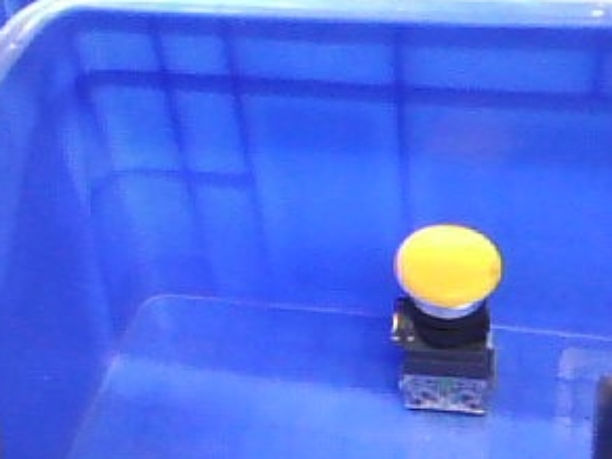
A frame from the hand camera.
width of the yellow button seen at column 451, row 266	37 millimeters
